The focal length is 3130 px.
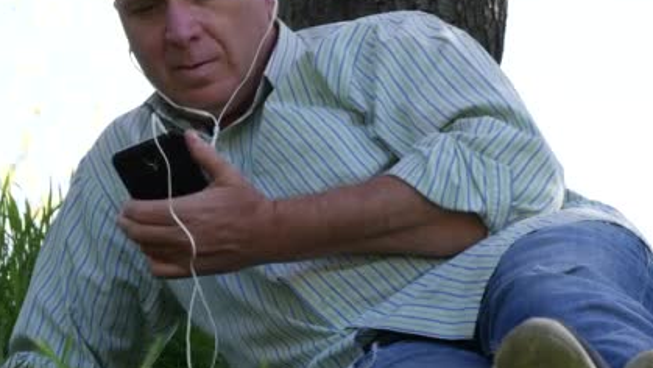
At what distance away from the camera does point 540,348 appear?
15.7 feet

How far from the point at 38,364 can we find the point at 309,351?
2.19 feet

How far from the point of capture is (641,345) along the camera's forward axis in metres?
5.17

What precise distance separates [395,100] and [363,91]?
0.16 metres

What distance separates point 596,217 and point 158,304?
137cm

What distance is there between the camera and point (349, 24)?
6.93m

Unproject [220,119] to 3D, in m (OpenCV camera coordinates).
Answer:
(-0.23, -0.14, 6.81)

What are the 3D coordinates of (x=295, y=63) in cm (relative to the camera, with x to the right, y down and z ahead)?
(-7, -27, 688)

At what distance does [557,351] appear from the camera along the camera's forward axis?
4766mm

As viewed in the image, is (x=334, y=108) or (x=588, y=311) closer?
(x=588, y=311)

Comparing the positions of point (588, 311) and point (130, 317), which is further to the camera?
point (130, 317)

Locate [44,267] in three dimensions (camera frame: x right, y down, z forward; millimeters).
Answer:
(-664, 196, 7367)

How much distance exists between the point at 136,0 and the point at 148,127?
0.42m

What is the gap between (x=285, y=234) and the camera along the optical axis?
613 cm

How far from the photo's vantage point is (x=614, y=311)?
538cm

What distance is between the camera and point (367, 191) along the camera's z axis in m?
6.19

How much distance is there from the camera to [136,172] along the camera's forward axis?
21.2 ft

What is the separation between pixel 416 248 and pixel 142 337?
1.27 m

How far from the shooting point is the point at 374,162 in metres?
6.53

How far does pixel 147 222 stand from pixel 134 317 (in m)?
1.13

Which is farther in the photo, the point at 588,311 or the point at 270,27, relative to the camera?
the point at 270,27
